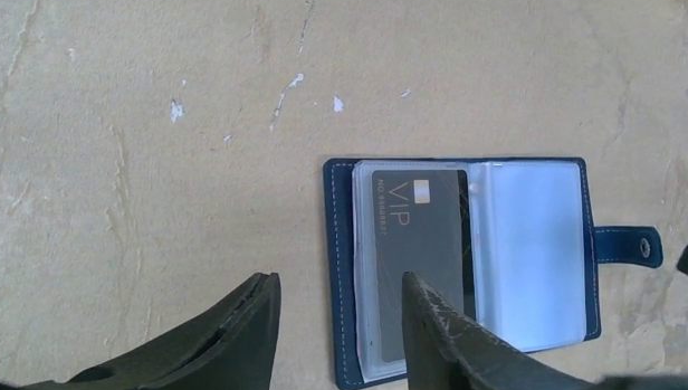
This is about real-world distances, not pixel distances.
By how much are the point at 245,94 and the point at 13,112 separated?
0.279 ft

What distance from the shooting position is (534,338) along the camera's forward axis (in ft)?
0.79

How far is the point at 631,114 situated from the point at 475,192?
13.8cm

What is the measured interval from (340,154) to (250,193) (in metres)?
0.04

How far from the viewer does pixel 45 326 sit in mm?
178

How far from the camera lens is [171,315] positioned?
19.3 centimetres

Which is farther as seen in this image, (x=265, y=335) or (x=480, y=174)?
(x=480, y=174)

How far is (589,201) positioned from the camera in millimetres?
268

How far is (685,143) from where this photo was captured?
0.31 m

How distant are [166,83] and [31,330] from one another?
0.346 ft

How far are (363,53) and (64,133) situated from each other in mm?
132

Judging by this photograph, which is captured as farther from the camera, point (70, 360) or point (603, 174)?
point (603, 174)

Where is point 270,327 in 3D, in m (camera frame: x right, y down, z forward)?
(-0.020, 0.036, 0.131)

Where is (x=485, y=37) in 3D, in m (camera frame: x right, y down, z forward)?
(0.077, -0.085, 0.258)

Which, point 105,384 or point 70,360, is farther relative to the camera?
point 70,360

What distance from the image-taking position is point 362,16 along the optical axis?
233 mm

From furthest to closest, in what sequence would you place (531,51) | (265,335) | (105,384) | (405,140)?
1. (531,51)
2. (405,140)
3. (265,335)
4. (105,384)

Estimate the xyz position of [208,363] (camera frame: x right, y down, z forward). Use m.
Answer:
(-0.022, 0.028, 0.079)

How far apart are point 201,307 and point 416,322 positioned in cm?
11.5

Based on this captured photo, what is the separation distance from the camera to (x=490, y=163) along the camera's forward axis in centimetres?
24.1

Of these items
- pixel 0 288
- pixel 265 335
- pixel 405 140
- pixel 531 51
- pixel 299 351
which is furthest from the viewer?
pixel 531 51

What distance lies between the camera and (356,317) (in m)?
0.21

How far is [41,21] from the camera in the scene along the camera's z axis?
186 millimetres
